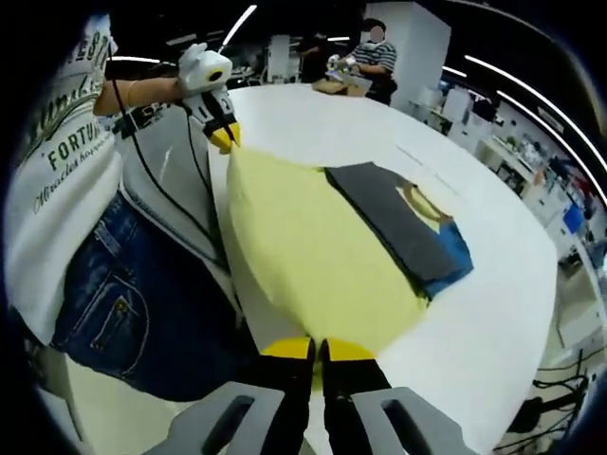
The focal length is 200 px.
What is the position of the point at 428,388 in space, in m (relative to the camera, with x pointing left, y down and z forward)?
(-0.137, 0.175, 0.165)

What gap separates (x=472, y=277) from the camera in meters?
0.27

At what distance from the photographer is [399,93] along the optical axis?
2.02m

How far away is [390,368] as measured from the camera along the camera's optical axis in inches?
7.30

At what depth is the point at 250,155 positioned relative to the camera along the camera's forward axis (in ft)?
0.86

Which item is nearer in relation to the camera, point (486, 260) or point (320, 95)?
point (486, 260)

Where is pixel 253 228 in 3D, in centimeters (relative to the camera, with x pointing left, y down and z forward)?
(5.7, -1.3, 18.3)

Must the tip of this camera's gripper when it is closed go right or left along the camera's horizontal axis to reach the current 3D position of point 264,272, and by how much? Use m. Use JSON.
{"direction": "left", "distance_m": 0.051}

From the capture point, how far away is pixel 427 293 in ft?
0.80

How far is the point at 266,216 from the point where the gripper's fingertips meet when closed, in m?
0.12

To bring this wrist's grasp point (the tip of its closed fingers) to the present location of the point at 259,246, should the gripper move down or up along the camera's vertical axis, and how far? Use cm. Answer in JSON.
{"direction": "up", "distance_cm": 5.2}

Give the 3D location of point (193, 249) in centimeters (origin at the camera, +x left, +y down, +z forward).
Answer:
(14.8, 0.8, 21.5)

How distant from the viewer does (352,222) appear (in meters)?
0.30

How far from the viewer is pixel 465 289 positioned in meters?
0.26

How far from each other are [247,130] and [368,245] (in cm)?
55.2

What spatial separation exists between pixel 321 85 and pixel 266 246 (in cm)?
154.0

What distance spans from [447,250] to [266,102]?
1.05 m

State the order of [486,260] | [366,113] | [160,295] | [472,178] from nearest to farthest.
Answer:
[160,295]
[486,260]
[472,178]
[366,113]

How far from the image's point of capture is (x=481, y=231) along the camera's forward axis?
1.175 feet

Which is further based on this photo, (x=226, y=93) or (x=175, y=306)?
(x=226, y=93)

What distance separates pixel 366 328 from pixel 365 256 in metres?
0.10

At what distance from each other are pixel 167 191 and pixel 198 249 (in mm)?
96

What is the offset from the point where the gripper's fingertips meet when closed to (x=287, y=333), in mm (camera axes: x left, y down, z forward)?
(40, 44, 78)

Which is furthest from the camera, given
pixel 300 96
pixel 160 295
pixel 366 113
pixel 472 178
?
pixel 300 96

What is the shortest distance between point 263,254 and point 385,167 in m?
0.43

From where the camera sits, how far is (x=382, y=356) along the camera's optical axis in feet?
0.64

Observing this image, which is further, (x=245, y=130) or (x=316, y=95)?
(x=316, y=95)
